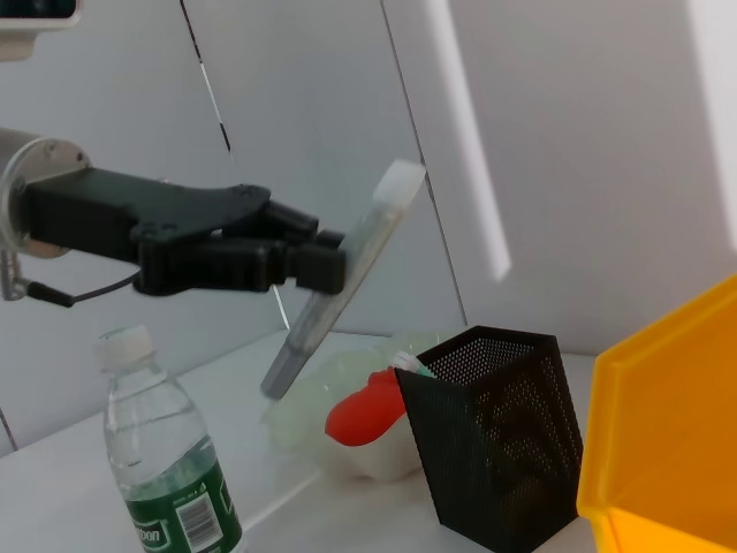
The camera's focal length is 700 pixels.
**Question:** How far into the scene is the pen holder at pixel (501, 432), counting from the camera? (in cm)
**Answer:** Around 38.6 cm.

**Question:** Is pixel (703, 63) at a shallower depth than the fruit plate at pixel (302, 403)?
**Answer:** Yes

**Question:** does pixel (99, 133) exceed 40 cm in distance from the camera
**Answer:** Yes

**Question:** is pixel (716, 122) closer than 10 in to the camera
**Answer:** No

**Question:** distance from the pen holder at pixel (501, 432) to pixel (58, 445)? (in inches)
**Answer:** It comes to 25.5 in.

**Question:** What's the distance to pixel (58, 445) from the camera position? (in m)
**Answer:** 0.840 m, roughly.

